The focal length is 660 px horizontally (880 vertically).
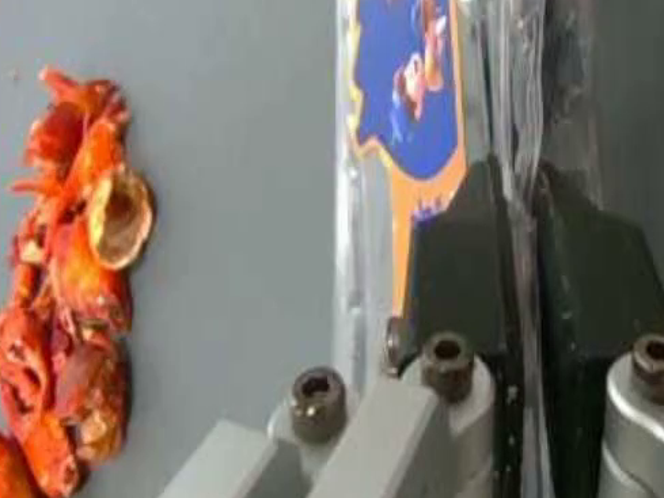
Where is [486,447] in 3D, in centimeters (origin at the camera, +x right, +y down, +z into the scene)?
(2.1, 2.0, 8.8)

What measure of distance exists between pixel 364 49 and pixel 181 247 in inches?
5.65

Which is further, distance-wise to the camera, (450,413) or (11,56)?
(11,56)

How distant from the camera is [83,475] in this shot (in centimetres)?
30.2

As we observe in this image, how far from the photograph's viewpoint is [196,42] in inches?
13.53

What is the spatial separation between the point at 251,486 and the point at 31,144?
308 millimetres

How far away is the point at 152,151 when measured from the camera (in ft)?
1.124

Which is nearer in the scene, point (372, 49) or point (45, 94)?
point (372, 49)

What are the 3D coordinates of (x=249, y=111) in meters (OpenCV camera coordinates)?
(-0.035, -0.045, 0.300)

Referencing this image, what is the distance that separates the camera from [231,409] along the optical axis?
10.30 inches

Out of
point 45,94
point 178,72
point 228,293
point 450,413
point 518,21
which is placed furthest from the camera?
point 45,94

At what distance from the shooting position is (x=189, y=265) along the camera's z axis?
30.0cm

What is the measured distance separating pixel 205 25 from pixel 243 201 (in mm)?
92

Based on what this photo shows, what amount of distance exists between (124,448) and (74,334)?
4.5cm

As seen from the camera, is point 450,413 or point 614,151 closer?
point 450,413

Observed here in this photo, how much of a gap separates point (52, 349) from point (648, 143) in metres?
0.271

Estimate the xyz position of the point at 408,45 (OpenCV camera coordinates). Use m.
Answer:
(0.020, -0.039, 0.169)

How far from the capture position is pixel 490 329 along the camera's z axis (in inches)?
3.71

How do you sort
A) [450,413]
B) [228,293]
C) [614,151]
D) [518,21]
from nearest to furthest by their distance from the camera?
[450,413] → [518,21] → [614,151] → [228,293]

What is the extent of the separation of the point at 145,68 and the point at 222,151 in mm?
89

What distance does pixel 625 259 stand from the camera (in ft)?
0.336

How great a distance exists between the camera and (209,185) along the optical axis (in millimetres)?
305

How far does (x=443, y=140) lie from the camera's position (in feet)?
0.500
